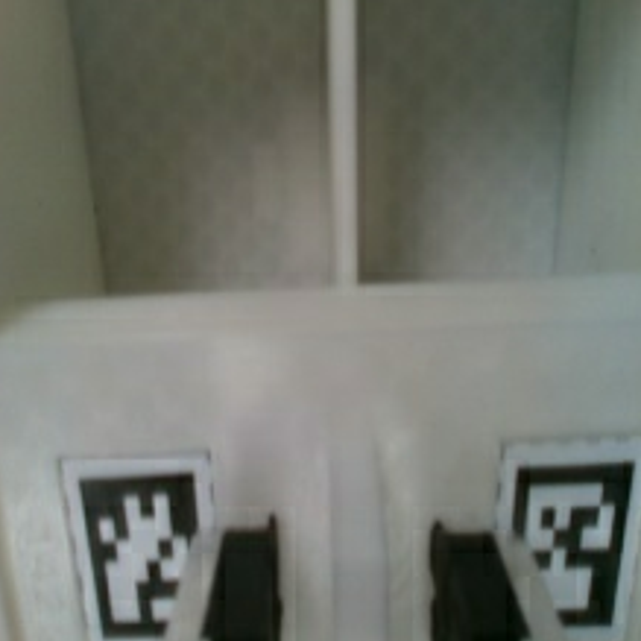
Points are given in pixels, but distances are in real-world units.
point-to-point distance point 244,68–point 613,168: 8.7 centimeters
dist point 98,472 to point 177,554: 1.4 centimeters
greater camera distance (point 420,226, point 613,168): Point 420,226
